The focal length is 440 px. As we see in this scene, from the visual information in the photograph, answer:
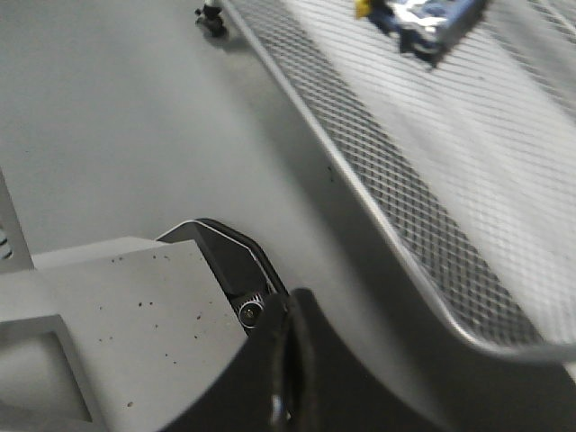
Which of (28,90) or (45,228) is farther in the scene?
(28,90)

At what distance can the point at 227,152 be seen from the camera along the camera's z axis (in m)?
1.070

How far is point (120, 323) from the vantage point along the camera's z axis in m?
0.560

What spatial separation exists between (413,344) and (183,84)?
0.816 metres

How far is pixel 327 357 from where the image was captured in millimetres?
80

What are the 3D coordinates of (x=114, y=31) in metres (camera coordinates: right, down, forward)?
(-0.450, -0.459, 1.181)

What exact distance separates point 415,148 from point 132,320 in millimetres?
457

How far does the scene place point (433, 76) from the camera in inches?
11.19

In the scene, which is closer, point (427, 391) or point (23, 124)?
point (427, 391)

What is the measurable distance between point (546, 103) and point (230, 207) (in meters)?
0.831

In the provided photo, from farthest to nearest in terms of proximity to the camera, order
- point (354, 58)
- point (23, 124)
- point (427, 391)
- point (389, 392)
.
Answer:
point (23, 124) > point (427, 391) > point (354, 58) > point (389, 392)

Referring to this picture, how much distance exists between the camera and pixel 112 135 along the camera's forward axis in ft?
3.647

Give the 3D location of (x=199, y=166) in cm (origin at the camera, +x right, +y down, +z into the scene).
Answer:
(-20.7, -9.3, 106.9)

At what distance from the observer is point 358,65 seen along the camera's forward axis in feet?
0.971

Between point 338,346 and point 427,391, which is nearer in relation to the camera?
point 338,346

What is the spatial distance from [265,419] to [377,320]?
3.095 feet

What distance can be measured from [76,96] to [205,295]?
0.671 metres

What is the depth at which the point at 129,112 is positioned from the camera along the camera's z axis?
112.0 centimetres

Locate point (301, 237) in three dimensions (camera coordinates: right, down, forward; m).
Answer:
(0.037, 0.073, 1.017)

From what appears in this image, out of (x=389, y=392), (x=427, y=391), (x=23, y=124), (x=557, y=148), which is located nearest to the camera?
(x=389, y=392)

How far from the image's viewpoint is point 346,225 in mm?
1003

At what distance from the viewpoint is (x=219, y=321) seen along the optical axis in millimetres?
804

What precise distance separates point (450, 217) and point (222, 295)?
2.349ft
